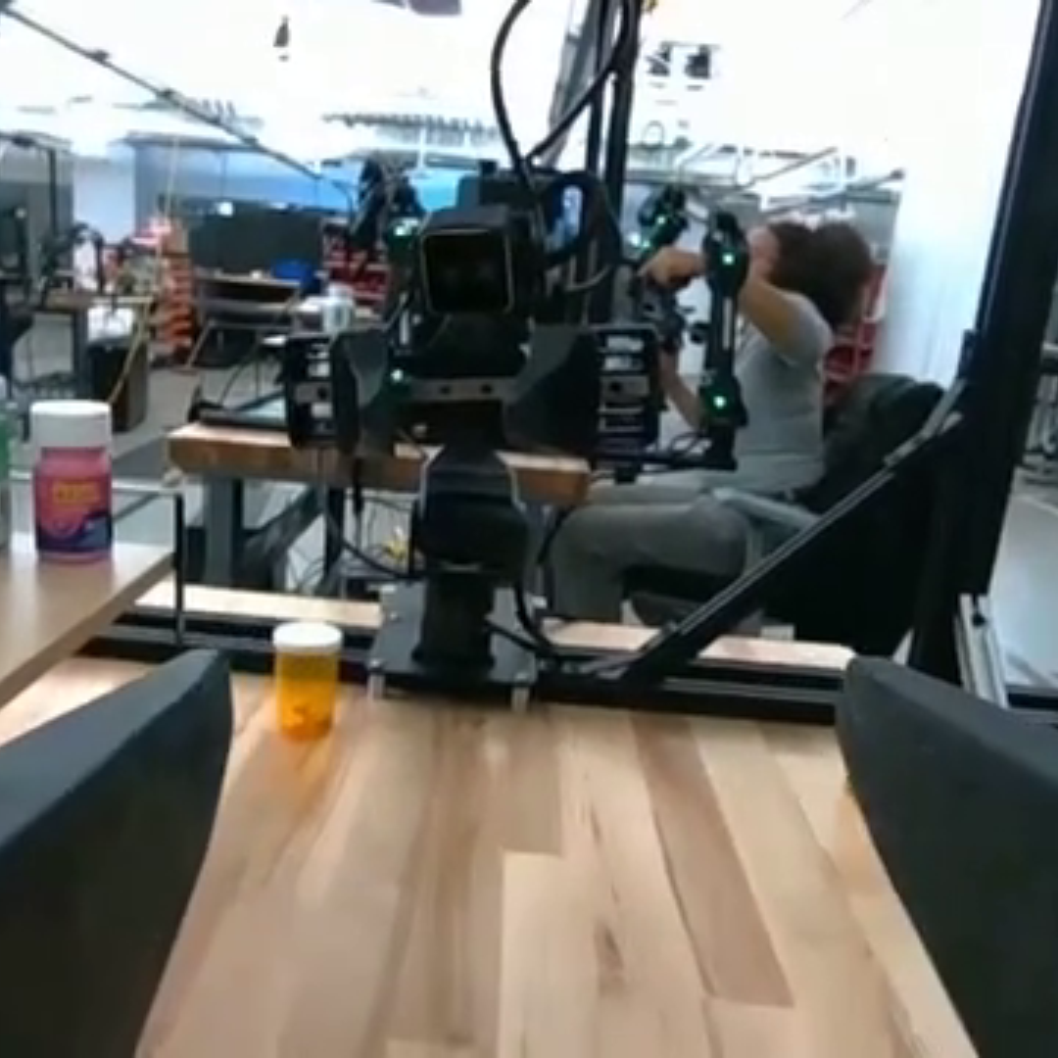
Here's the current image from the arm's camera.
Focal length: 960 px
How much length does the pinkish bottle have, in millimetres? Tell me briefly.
84 mm.

